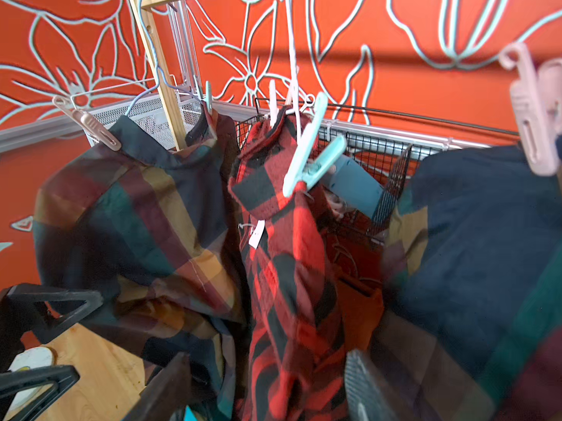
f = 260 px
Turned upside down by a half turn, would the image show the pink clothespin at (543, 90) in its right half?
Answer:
no
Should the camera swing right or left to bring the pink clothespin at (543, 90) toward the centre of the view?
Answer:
right
